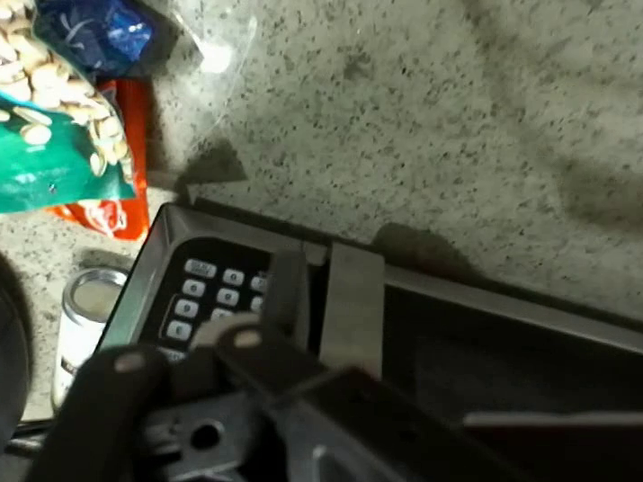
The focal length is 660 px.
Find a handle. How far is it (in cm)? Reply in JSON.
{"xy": [353, 308], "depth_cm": 33.5}
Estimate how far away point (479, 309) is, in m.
0.420
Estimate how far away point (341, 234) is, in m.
0.452
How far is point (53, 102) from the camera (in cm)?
33.2
